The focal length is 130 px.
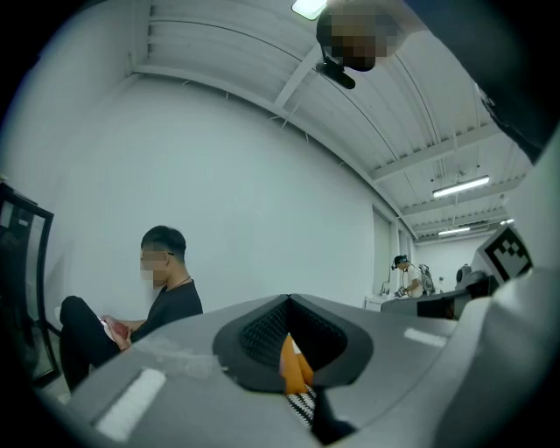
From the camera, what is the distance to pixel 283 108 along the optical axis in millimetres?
1162

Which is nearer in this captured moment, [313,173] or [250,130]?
[250,130]

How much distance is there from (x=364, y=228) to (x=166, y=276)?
218.4 centimetres

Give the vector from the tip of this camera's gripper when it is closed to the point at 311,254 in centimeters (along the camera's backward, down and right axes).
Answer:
(-107.1, 17.7, 24.0)

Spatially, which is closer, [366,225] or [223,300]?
[223,300]

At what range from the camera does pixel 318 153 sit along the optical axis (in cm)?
155.9

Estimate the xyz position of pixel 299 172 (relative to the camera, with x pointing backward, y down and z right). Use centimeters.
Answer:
(-130.9, -58.8, 16.5)

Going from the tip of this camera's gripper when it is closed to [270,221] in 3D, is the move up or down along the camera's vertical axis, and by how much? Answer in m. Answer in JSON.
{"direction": "up", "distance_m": 0.110}

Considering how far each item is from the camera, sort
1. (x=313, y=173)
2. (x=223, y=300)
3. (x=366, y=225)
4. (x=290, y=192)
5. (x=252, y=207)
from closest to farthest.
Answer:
(x=223, y=300) < (x=252, y=207) < (x=290, y=192) < (x=313, y=173) < (x=366, y=225)

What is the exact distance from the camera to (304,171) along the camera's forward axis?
53.23 inches

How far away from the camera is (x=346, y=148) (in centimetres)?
165.2

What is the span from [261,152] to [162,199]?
89.6cm

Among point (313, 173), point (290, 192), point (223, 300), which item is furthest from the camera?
point (313, 173)

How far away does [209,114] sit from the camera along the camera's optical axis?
0.908 meters

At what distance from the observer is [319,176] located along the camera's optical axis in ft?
4.805

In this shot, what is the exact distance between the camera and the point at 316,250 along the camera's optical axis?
122.1 centimetres

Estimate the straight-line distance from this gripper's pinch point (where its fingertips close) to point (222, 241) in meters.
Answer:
0.836

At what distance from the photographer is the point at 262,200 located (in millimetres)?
1040

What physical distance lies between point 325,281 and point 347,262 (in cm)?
43.5

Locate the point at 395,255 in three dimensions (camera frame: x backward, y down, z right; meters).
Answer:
(-2.652, 0.665, 2.763)

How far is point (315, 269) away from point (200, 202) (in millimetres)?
1082

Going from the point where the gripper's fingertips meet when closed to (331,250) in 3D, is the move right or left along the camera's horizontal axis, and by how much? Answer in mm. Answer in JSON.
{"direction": "right", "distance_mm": 484}

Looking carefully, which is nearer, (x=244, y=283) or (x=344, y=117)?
(x=244, y=283)

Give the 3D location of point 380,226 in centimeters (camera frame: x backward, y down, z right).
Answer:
(-261.1, -6.5, 218.2)

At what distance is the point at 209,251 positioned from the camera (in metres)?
0.781

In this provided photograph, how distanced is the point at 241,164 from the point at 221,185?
10.44 inches

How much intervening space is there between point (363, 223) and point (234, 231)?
1797 millimetres
